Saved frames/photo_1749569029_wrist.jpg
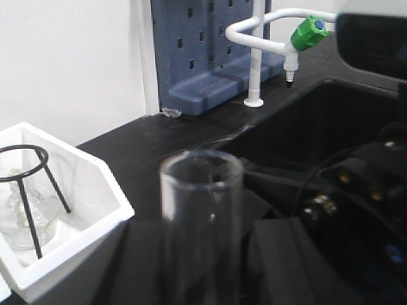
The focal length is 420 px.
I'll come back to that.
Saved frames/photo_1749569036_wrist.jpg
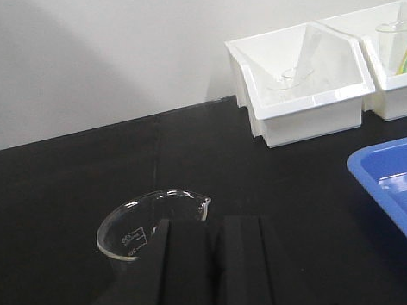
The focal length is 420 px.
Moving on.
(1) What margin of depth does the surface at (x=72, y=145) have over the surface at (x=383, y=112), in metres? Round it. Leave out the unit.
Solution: 0.20
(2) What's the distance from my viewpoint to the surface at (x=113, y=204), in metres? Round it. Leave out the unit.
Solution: 0.54
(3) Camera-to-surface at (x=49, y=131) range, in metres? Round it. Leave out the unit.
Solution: 0.82
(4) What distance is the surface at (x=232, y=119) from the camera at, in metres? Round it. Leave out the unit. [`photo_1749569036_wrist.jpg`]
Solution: 0.70
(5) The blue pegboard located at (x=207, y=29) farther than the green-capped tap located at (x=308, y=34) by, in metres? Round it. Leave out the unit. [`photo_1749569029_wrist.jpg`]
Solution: 0.29
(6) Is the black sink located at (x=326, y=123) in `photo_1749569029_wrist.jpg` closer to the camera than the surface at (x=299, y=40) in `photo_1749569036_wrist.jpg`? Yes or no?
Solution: no
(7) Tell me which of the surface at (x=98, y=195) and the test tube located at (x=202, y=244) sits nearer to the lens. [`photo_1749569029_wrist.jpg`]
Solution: test tube located at (x=202, y=244)
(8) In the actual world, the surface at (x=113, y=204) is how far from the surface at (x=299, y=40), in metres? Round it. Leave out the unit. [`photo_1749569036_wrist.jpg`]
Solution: 0.41
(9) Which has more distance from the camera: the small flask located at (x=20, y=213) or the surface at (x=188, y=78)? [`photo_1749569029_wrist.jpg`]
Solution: surface at (x=188, y=78)
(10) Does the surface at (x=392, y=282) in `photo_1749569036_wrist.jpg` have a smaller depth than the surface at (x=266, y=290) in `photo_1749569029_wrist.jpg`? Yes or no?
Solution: no
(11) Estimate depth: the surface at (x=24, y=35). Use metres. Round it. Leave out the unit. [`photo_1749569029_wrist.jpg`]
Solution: 0.66
